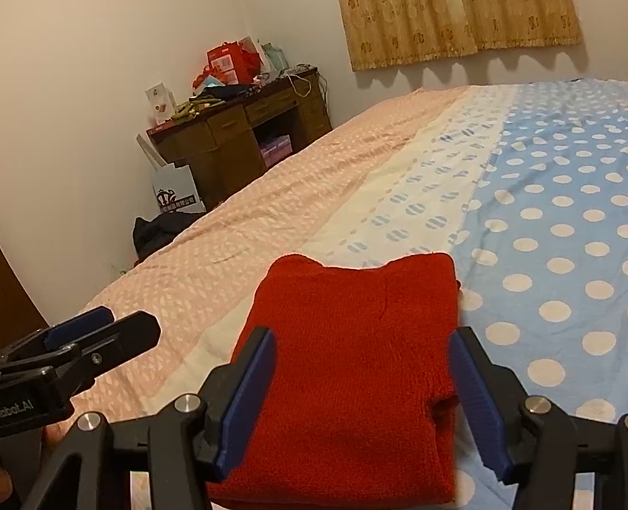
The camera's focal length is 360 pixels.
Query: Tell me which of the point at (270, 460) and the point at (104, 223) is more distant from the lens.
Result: point at (104, 223)
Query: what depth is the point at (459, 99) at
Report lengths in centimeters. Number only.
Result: 102.6
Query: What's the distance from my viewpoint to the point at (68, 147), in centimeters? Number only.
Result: 149.4
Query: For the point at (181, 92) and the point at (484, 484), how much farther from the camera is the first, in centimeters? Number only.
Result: 184.6
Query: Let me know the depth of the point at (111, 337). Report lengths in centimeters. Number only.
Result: 14.0
